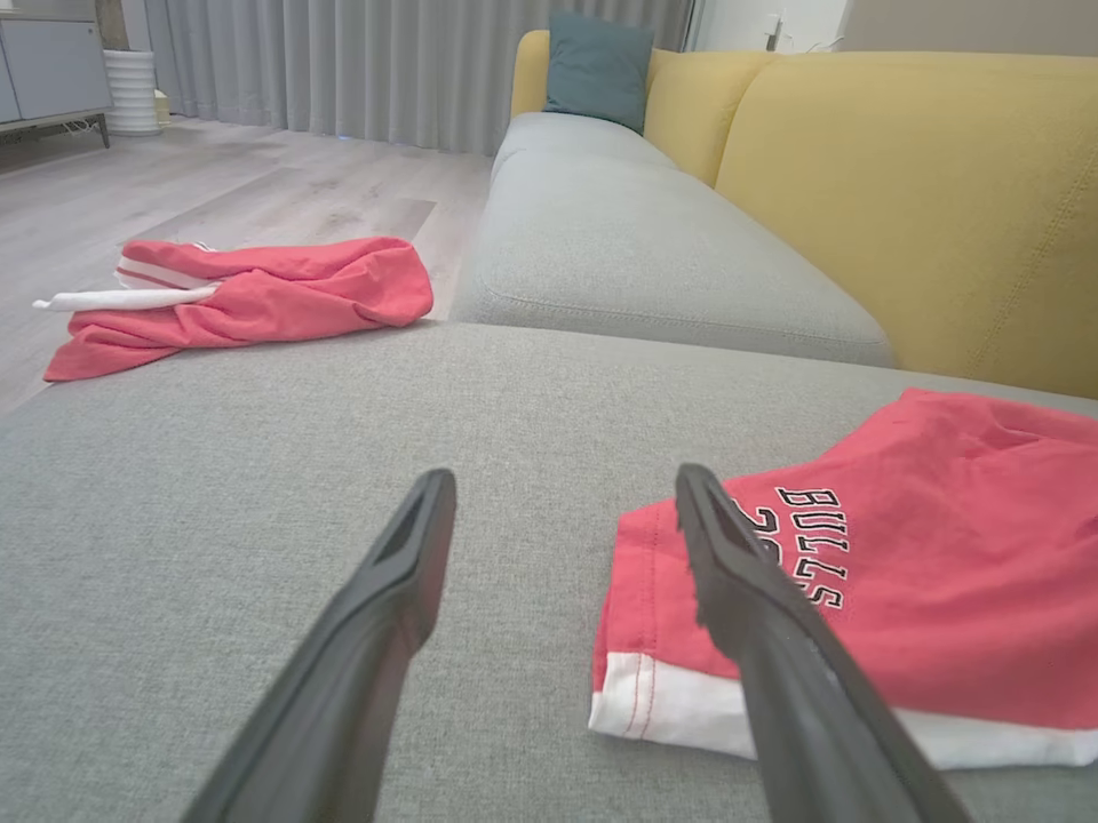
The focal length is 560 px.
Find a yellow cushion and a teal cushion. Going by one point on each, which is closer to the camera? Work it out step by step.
Yellow cushion: pixel (1033, 198), depth ≈ 57.6 cm
Teal cushion: pixel (601, 49), depth ≈ 240.3 cm
Depths: 57.6 < 240.3
Closer: yellow cushion
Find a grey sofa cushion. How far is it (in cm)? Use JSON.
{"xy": [82, 590], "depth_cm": 21.0}
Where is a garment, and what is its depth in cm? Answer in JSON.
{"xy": [209, 298], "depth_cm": 38.6}
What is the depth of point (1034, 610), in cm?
22.2
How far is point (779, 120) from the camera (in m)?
1.19
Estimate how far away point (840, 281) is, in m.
0.89
